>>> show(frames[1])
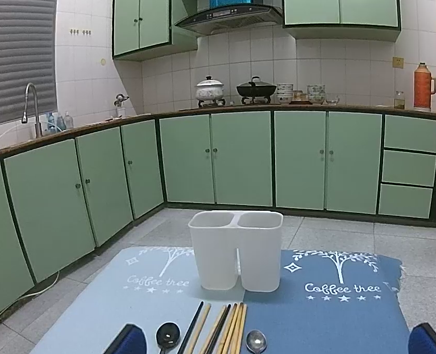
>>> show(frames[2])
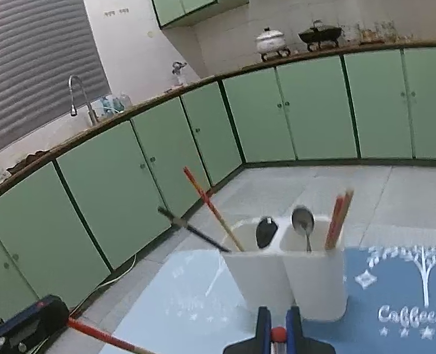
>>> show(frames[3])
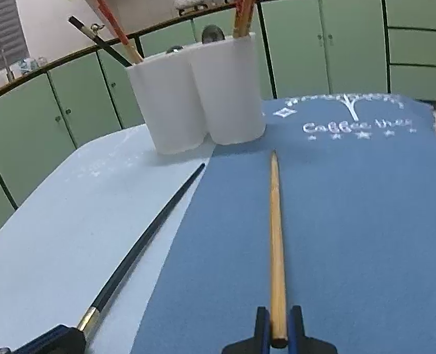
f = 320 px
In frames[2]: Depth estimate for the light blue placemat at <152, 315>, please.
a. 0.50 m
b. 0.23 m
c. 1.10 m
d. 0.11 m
a.

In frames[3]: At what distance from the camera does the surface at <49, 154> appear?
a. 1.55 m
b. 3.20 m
a.

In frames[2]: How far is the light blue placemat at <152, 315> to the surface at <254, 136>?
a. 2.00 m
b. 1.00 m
a.

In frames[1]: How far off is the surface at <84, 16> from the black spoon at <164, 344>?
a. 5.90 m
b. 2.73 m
b.

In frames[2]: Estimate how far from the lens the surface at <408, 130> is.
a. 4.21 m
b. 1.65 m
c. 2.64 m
b.

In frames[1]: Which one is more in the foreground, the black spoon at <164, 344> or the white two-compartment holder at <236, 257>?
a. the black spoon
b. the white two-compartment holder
a.

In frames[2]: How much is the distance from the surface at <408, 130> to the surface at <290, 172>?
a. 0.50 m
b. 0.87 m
b.

